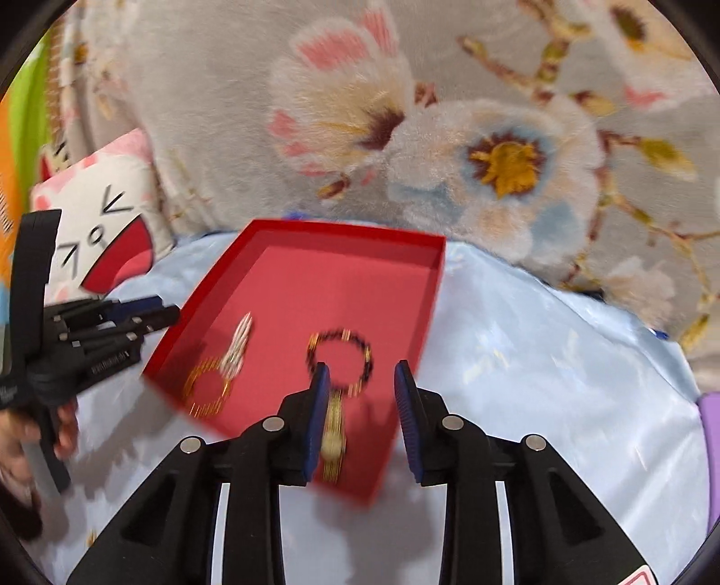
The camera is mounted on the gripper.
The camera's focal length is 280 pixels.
What distance separates the spot at pixel (533, 371) from the camera in cm? 20.5 cm
camera to the spot at pixel (560, 135) distance pls
I need it in cm. 15.2 cm
What depth does the camera see the spot at pixel (426, 203) at in cm? 28.2 cm
